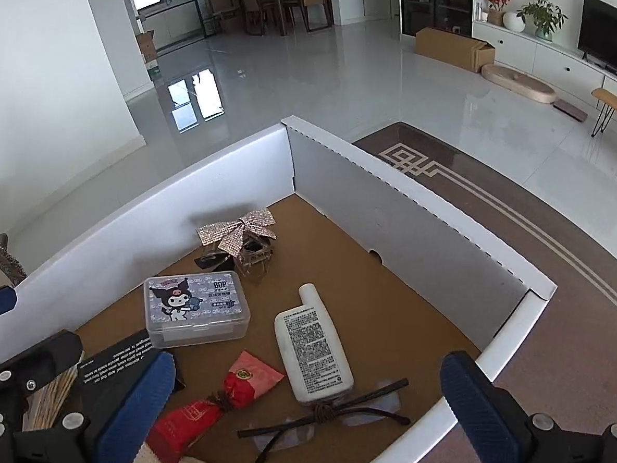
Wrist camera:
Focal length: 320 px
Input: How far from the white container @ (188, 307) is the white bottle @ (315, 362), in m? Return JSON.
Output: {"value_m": 0.114}
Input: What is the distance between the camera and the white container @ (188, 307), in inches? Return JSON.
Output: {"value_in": 10.1}
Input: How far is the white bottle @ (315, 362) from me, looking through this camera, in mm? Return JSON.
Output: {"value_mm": 248}
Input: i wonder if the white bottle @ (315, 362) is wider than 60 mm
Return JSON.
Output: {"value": false}
